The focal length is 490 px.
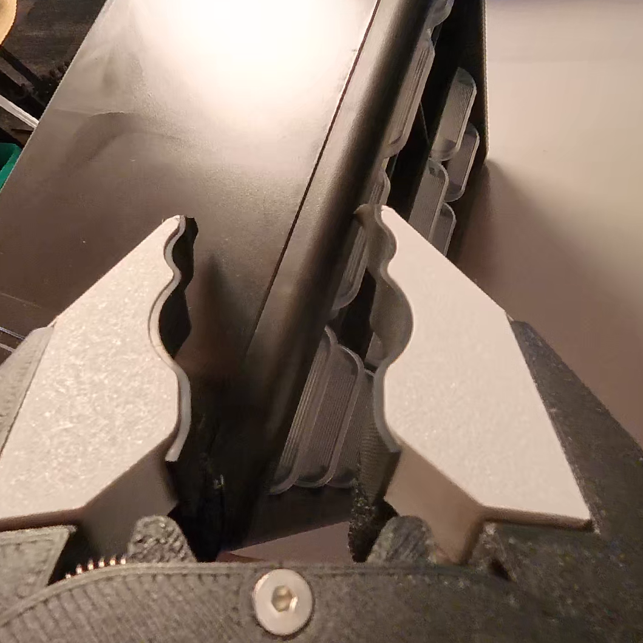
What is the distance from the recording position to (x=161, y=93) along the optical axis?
18.3 centimetres

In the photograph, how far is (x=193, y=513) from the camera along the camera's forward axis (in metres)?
0.13

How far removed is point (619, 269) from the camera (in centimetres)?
32.1

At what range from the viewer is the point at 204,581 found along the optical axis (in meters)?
0.06

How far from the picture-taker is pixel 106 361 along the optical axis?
83 millimetres

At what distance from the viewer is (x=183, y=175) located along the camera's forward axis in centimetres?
16.7

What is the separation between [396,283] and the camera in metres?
0.10

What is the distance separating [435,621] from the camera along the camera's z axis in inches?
2.11

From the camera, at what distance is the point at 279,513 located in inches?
6.49
